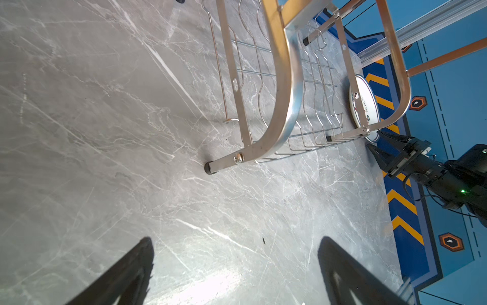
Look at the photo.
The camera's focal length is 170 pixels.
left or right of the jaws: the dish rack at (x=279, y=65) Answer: right
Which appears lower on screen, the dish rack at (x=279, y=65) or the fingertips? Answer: the fingertips
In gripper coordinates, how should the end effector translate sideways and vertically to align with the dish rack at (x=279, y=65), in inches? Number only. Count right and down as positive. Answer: 1.1, -3.3
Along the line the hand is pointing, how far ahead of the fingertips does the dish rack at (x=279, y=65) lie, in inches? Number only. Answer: 2.0
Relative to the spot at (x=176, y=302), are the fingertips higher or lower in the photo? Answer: higher
